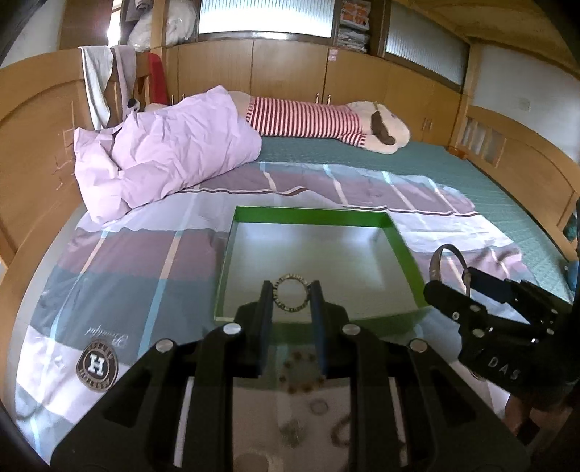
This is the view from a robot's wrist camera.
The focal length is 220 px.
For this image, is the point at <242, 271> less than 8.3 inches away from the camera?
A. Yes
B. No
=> B
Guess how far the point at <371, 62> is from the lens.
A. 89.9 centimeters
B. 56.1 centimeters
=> A
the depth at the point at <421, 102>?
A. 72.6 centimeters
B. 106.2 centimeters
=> B
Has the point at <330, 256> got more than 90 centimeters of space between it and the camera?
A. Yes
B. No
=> B
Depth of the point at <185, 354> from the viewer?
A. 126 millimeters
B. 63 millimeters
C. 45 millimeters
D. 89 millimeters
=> B
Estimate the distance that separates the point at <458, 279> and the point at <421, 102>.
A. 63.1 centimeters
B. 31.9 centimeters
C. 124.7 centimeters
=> C
